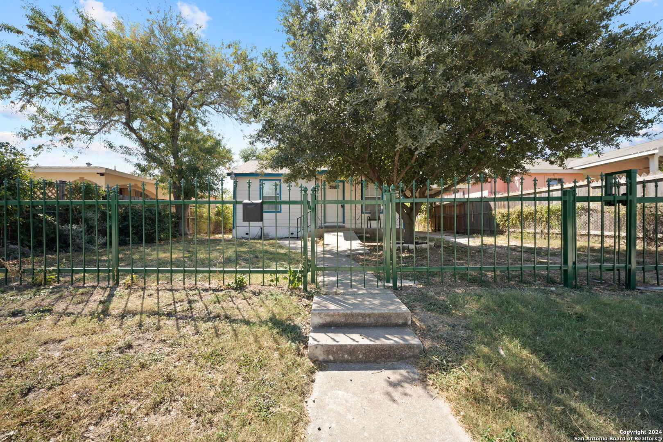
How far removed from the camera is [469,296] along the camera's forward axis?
14.1 ft

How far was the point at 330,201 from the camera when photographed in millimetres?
4477

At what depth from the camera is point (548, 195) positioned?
187 inches

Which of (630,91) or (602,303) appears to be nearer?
(602,303)

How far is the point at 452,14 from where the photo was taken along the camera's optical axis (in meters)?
5.11

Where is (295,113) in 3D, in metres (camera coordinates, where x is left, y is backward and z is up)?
(0.82, -6.67, 2.42)

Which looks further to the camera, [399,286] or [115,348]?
[399,286]

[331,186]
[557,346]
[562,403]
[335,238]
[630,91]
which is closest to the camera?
[562,403]

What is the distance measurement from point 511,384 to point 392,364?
1.03 m

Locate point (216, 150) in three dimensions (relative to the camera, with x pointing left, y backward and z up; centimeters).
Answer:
(511, -1316, 313)

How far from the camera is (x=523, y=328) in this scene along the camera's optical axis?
131 inches

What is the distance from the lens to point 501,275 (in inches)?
228

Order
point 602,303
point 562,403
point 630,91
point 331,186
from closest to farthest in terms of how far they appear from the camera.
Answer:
point 562,403 → point 602,303 → point 630,91 → point 331,186

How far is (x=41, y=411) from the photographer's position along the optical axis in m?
2.20

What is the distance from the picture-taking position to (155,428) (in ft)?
6.79

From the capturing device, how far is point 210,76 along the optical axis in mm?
12492

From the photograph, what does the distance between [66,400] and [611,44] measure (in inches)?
364

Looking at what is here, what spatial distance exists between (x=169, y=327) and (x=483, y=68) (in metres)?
6.33

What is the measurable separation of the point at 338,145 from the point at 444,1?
3.53 m

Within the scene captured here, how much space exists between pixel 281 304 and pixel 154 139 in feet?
39.3

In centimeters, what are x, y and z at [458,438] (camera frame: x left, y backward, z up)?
(-86, -202, -148)

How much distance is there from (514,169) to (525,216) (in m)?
5.04

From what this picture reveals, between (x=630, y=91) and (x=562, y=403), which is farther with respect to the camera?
(x=630, y=91)
